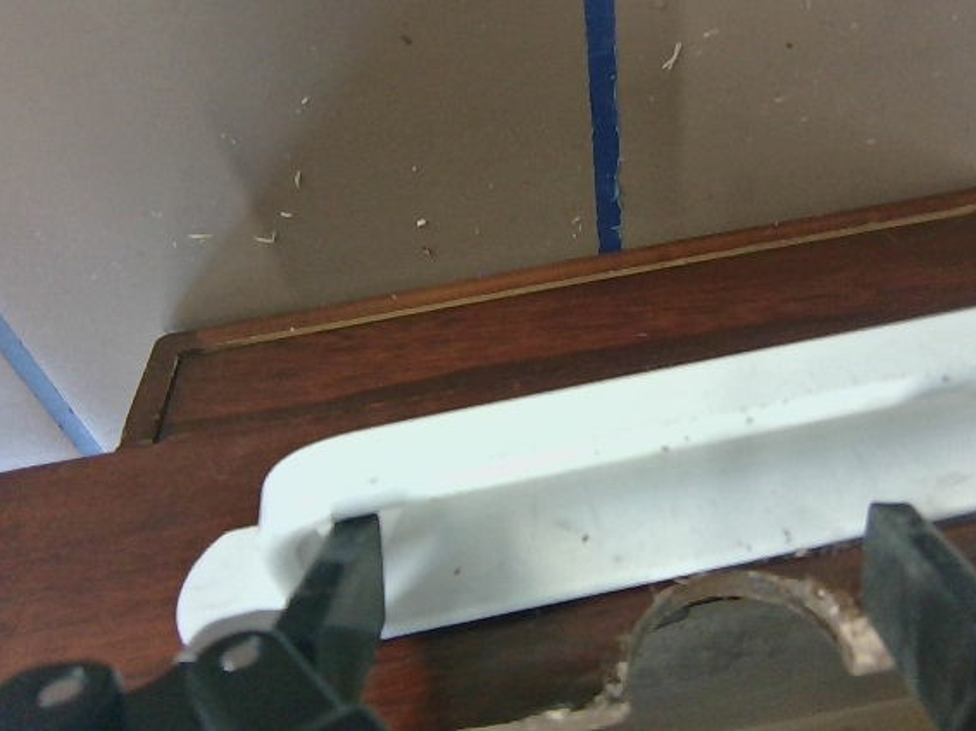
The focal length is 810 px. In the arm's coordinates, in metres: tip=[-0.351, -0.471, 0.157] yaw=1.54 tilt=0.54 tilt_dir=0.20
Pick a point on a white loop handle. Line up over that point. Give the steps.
White loop handle: pixel (688, 473)
Spot straight below the gripper: (614, 475)
Gap right in the picture ≈ 0.016 m
Gap up in the picture ≈ -0.006 m
Picture right, in the arm's axes = (cos(yaw), sin(yaw)) = (cos(1.54), sin(1.54)) = (0.031, 1.000)
Picture up, in the arm's axes = (-sin(yaw), cos(yaw)) = (-1.000, 0.031)
Move = gap right × picture right + gap up × picture up = 0.016 × (0.031, 1.000) + (-0.006) × (-1.000, 0.031) = (0.006, 0.016) m
New position = tip + move = (-0.351, -0.471) + (0.006, 0.016) = (-0.345, -0.455) m
Length of the move = √(0.006² + 0.016²) = 0.017 m
Already lined up (within 0.02 m)? 0.017 < 0.02, so yes
